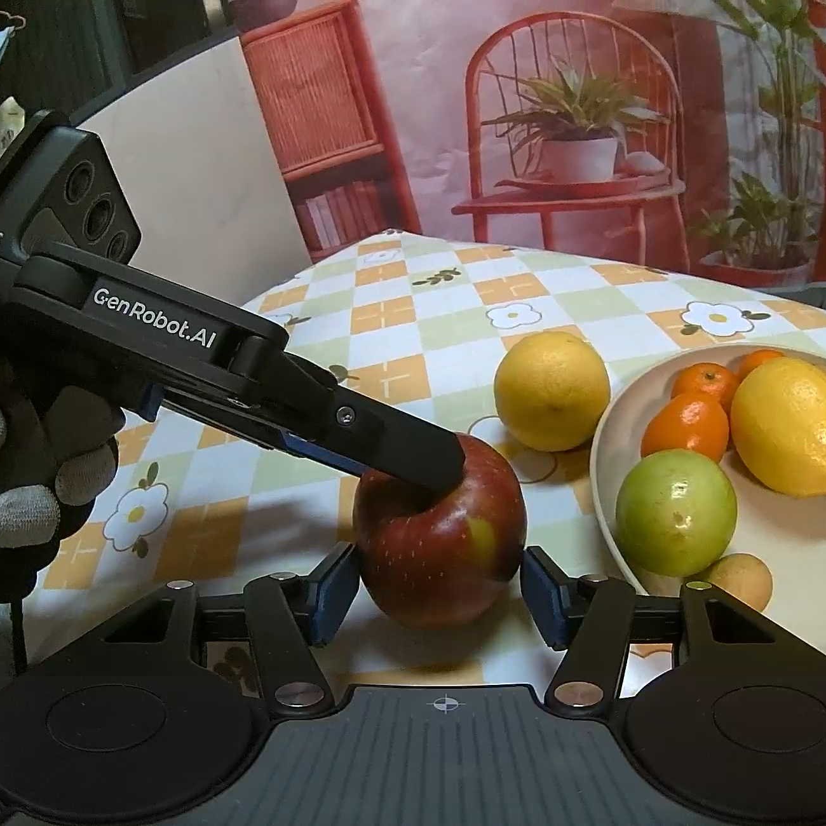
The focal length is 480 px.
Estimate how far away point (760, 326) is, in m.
0.278
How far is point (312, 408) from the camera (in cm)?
11.9
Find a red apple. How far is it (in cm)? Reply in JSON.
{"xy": [438, 560], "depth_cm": 12.3}
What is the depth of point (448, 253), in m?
0.488
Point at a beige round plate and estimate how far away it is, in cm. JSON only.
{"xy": [823, 569], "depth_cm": 13.9}
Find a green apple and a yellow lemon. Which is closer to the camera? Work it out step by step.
Green apple: at (675, 500), depth: about 13.8 cm
Yellow lemon: at (551, 382), depth: about 19.6 cm
Depths: 13.8 < 19.6
Answer: green apple
